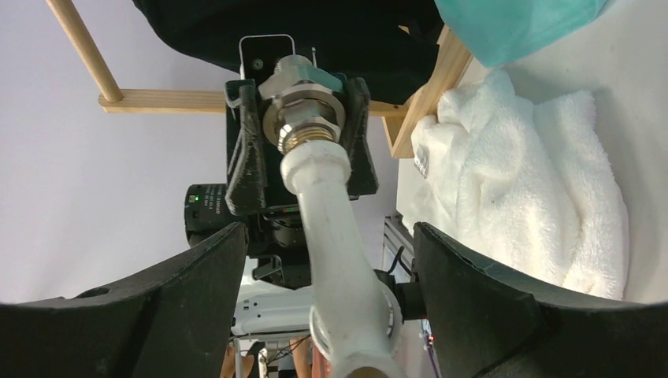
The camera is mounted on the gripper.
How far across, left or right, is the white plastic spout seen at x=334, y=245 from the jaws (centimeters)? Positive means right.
+0.2
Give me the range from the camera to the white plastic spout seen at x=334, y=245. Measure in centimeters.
10.7
